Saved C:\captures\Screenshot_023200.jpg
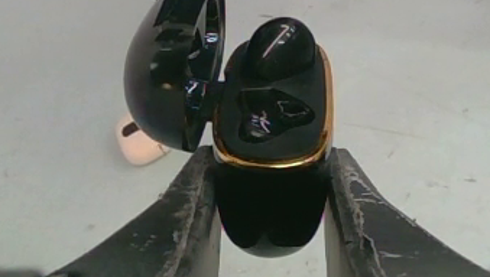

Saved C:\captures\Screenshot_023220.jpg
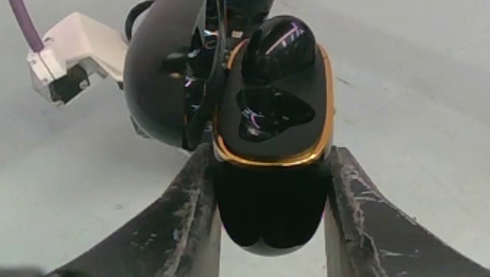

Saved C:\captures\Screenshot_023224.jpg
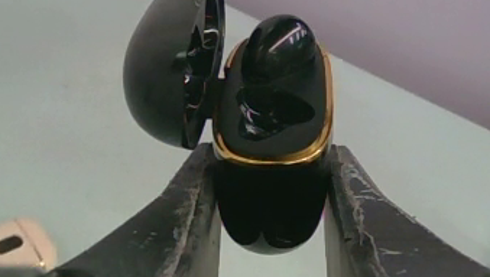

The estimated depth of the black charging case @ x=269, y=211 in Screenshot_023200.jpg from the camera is twelve centimetres.
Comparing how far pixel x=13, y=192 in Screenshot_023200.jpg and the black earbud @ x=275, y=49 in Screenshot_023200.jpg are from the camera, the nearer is the black earbud @ x=275, y=49 in Screenshot_023200.jpg.
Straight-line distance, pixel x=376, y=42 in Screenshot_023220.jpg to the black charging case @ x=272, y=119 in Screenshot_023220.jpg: fifty-four centimetres.
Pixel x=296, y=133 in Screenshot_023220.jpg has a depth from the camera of eleven centimetres.
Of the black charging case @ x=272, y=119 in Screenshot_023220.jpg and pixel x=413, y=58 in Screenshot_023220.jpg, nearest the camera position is the black charging case @ x=272, y=119 in Screenshot_023220.jpg.
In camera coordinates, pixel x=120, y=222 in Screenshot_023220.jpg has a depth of forty-seven centimetres.
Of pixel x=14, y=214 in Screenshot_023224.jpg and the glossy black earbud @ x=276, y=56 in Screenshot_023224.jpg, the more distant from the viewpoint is pixel x=14, y=214 in Screenshot_023224.jpg.
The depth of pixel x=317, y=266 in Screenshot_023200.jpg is forty-one centimetres.
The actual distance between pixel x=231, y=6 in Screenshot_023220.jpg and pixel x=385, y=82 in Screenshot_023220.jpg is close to twenty-six centimetres.
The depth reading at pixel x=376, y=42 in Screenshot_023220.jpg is sixty-three centimetres.
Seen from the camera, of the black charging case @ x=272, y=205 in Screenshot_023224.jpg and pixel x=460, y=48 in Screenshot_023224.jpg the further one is pixel x=460, y=48 in Screenshot_023224.jpg.
